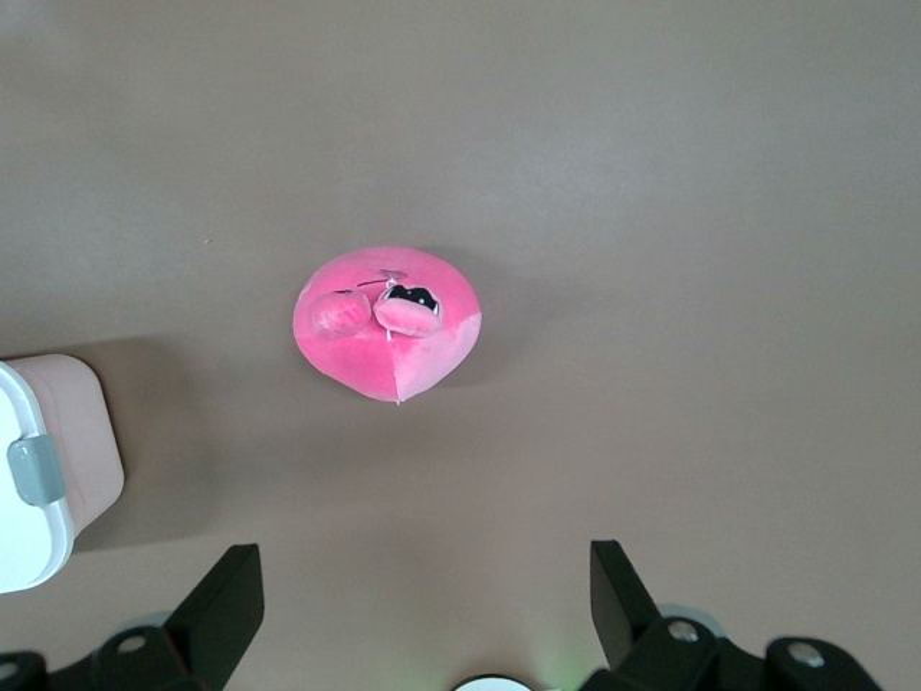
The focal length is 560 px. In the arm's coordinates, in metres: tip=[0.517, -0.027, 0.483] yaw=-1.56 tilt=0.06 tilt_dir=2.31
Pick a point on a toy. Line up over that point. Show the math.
Toy: at (389, 323)
Where the gripper would land: (467, 344)
Offset right in the image ~ -0.063 m
Offset up in the image ~ 0.033 m
Image right, in the arm's axes = (cos(yaw), sin(yaw)) = (cos(-1.56), sin(-1.56)) = (0.011, -1.000)
Image up, in the arm's axes = (-sin(yaw), cos(yaw)) = (1.000, 0.011)
Move = offset right * image right + offset up * image up = -0.063 * (0.011, -1.000) + 0.033 * (1.000, 0.011) = (0.032, 0.063) m
Goal = tip + move = (0.517, -0.027) + (0.032, 0.063) = (0.549, 0.036) m
Distance to move = sqrt(0.032**2 + 0.063**2) = 0.071 m
Lined up already (within 0.02 m)? 0.071 >= 0.02, so no
